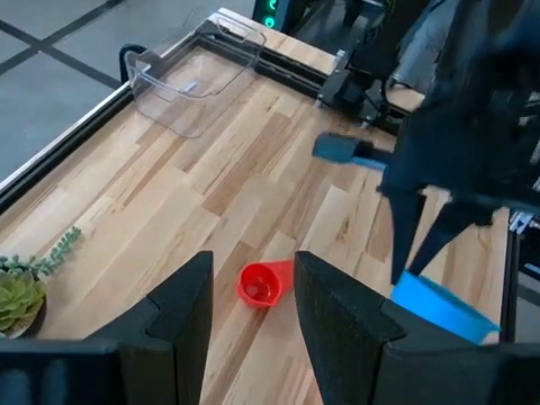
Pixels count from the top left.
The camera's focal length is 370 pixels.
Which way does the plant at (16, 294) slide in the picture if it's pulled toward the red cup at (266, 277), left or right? Right.
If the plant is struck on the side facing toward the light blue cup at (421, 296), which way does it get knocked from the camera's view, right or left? Left.
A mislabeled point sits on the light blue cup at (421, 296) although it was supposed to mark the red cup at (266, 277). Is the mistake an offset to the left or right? Right.
